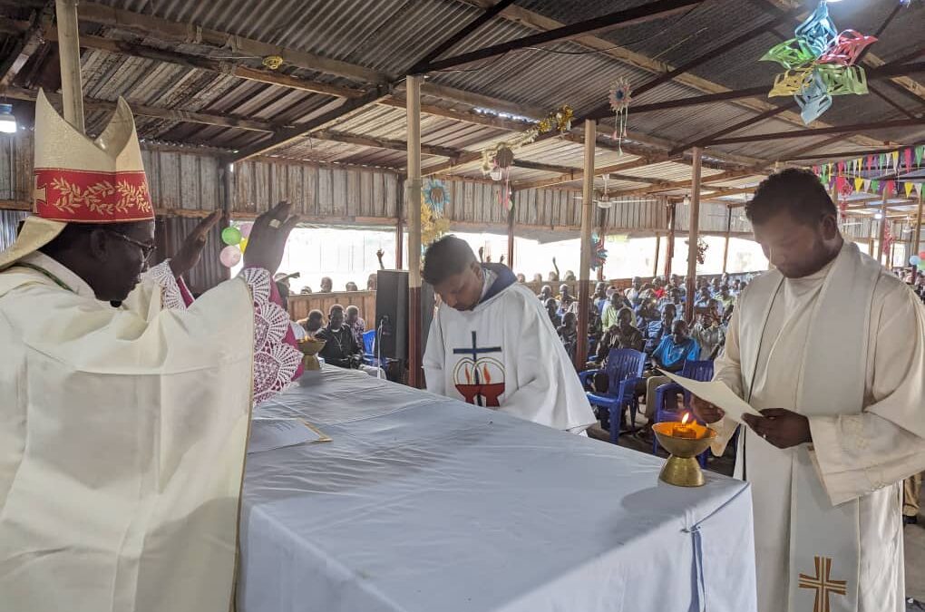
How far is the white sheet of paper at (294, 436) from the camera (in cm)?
184.3
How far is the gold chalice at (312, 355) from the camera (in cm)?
268.4
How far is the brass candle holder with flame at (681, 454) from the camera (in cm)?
139.5
